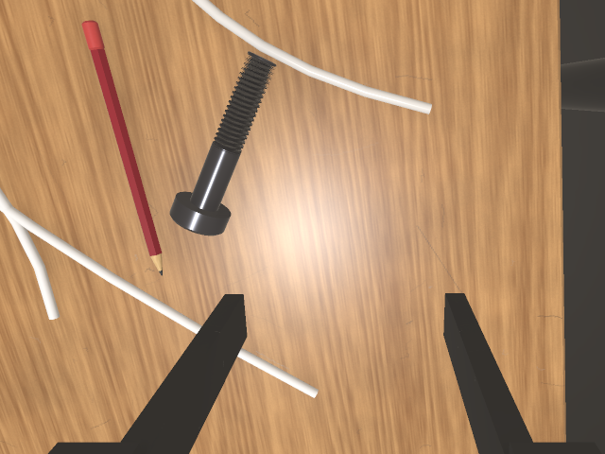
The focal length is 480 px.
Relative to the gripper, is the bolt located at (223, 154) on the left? Yes.
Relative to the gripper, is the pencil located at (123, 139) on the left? Yes.
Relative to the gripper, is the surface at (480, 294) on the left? No.
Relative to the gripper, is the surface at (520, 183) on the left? No.
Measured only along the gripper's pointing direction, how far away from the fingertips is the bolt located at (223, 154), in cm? 8.5cm along the approach axis.
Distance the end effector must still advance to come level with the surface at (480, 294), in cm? Approximately 10.7cm.
